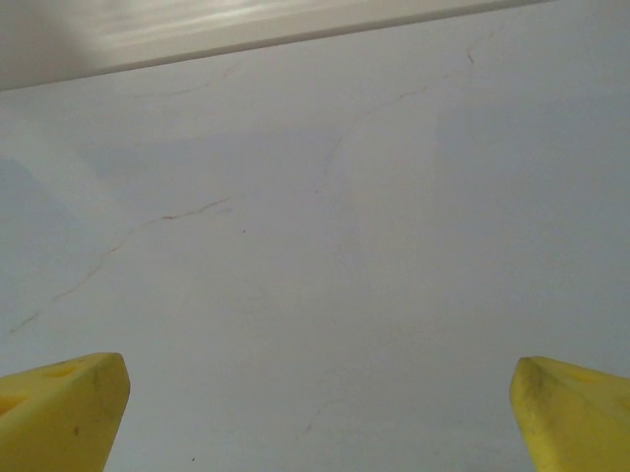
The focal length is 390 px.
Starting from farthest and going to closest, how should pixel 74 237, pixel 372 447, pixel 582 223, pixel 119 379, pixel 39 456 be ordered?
pixel 74 237, pixel 582 223, pixel 372 447, pixel 119 379, pixel 39 456

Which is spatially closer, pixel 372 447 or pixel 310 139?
pixel 372 447

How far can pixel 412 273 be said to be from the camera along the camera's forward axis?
0.615 feet

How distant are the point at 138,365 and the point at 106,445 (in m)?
0.109

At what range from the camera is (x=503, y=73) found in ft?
0.899

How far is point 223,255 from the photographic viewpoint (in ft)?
0.729

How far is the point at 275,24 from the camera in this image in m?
0.412

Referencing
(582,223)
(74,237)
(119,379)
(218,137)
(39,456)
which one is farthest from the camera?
(218,137)

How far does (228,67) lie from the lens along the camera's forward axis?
0.380 m

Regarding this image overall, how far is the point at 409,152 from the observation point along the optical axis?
242 millimetres

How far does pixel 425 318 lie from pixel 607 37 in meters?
0.260

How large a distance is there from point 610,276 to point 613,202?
0.150 ft

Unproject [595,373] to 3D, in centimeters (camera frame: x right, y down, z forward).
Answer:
(6.0, 2.9, 8.1)

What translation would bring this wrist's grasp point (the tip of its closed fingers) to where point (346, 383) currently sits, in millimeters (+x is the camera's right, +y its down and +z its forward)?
(12, 28, 67)

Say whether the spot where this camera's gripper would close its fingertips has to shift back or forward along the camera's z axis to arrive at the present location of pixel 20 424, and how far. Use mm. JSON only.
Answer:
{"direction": "back", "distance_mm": 31}

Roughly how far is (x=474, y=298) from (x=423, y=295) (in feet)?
0.073

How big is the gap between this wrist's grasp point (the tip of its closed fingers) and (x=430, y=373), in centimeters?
8.1

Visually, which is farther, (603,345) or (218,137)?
(218,137)

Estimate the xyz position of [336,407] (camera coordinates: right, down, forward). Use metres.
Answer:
(0.009, 0.069, 0.156)

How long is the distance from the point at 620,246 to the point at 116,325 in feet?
0.821

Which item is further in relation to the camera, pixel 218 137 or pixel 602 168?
pixel 218 137

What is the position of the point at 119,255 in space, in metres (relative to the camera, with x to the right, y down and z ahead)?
(-0.121, 0.012, 0.241)

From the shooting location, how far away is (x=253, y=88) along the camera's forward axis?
1.116 feet

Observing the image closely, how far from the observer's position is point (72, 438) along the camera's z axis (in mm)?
76

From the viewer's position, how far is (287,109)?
305mm

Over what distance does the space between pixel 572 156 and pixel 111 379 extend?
9.42 inches

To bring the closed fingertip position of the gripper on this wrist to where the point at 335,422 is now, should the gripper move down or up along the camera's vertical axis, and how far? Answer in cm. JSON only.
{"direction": "down", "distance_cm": 4.0}
